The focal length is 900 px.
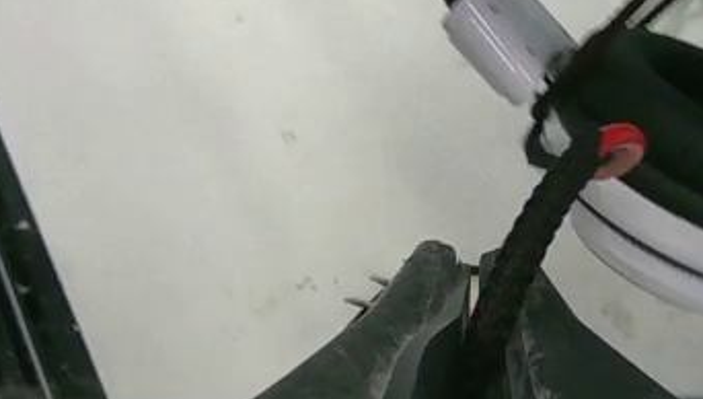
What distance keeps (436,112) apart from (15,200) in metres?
0.238

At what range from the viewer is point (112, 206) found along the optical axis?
1.649ft

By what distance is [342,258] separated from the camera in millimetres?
455

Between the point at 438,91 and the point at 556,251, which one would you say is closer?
the point at 556,251

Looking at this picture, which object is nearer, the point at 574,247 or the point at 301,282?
the point at 574,247

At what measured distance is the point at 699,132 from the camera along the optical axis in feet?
0.681

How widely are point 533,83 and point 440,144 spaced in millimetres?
217

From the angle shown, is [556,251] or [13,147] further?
[13,147]

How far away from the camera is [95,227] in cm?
50.0

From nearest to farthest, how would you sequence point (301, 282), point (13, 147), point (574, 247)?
1. point (574, 247)
2. point (301, 282)
3. point (13, 147)

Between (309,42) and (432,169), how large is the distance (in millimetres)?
111

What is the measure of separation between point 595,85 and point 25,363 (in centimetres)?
35.5

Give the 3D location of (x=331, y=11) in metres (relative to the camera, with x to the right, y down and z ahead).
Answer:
(-0.010, -0.108, 0.514)

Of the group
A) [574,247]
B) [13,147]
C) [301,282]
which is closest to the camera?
[574,247]

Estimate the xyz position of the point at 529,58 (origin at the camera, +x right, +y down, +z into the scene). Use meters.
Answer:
(0.051, -0.040, 0.247)

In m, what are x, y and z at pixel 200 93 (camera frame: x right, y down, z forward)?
(-0.082, -0.060, 0.515)

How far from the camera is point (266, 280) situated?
1.516ft

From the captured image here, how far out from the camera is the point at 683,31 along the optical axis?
451 millimetres

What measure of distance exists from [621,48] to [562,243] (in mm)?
205

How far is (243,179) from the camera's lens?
0.487 metres

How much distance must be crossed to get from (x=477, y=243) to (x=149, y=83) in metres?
0.217

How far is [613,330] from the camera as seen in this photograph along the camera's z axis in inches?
15.92

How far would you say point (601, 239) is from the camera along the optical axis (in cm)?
23.6
